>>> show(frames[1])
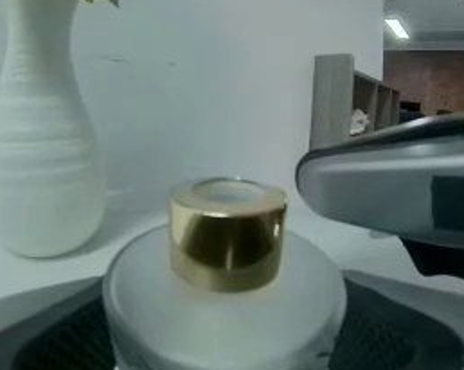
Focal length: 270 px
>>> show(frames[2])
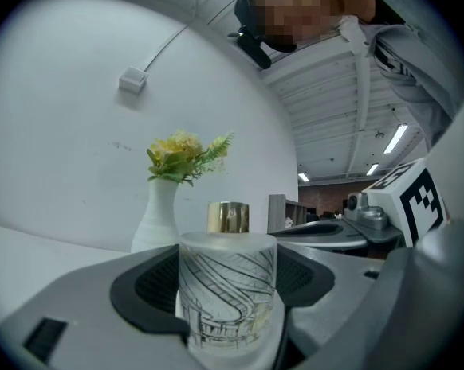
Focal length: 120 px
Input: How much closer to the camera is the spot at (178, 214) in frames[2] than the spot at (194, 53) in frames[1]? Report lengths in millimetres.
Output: 71 millimeters
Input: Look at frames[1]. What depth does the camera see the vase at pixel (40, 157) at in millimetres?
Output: 147 millimeters
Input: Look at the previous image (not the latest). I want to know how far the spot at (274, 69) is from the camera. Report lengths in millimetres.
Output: 603 millimeters
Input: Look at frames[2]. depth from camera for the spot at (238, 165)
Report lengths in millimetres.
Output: 611 millimeters
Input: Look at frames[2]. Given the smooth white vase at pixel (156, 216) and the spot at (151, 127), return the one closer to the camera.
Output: The smooth white vase at pixel (156, 216)
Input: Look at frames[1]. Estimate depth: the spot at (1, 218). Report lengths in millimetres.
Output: 154 millimeters
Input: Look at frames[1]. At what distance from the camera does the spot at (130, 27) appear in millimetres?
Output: 339 millimeters
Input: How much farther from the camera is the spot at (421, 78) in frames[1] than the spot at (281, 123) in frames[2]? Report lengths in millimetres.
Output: 2922 millimeters
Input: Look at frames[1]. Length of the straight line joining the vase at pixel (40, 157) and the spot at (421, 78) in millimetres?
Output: 5688 millimeters
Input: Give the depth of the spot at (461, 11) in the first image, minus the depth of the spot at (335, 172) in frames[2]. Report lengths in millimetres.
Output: -827 millimeters
